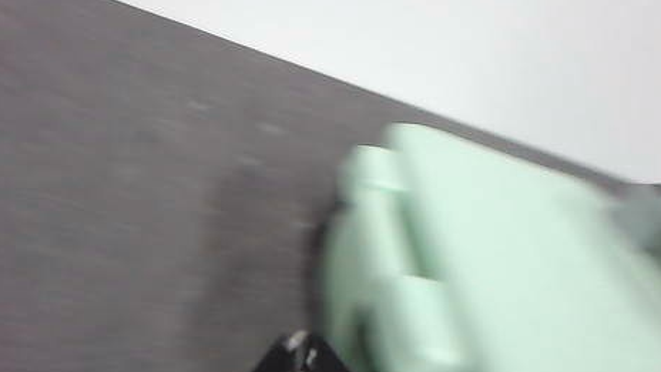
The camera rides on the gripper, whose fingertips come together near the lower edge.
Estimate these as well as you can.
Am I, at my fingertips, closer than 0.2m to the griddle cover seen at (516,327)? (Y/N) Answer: Y.
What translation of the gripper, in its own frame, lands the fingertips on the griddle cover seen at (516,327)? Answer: Right 0.084m, down 0.064m, forward 0.115m.
